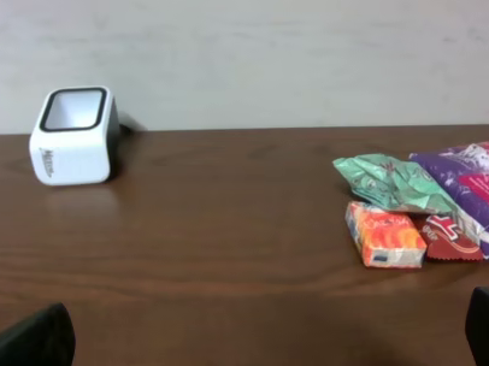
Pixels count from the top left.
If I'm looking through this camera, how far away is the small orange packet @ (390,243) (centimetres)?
Depth: 33.4 centimetres.
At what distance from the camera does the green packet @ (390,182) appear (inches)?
14.8 inches or so.
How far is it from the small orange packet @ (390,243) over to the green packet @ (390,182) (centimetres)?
About 6.8 centimetres apart.
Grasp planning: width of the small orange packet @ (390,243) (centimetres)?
roughly 5.9 centimetres
